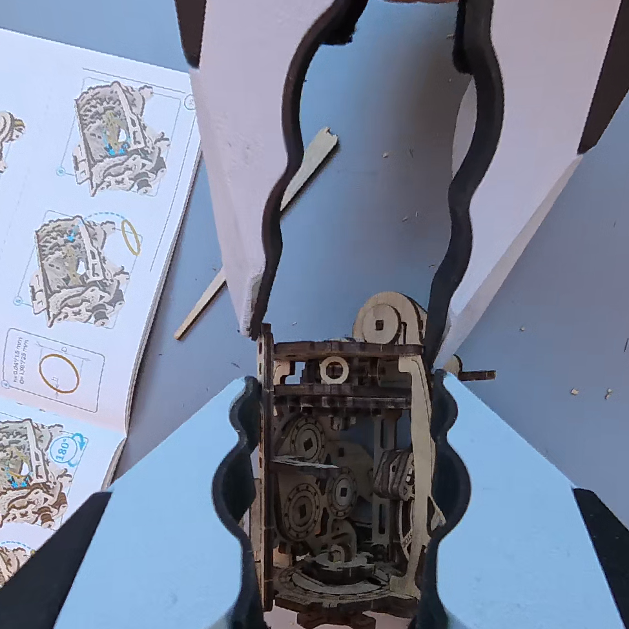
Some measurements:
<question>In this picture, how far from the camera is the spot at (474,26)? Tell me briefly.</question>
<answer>Along the camera's viewing axis, the spot at (474,26) is 11.8 cm out.</answer>
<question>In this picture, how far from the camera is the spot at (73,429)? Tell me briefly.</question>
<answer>Along the camera's viewing axis, the spot at (73,429) is 22.6 cm out.</answer>
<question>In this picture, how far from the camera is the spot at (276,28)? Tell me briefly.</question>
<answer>Along the camera's viewing axis, the spot at (276,28) is 11.8 cm out.</answer>
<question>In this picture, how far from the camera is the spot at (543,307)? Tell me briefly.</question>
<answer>Along the camera's viewing axis, the spot at (543,307) is 20.4 cm out.</answer>
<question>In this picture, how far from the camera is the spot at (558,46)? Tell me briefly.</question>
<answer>Along the camera's viewing axis, the spot at (558,46) is 11.5 cm out.</answer>
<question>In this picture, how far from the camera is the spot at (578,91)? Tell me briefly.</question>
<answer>Along the camera's viewing axis, the spot at (578,91) is 11.7 cm out.</answer>
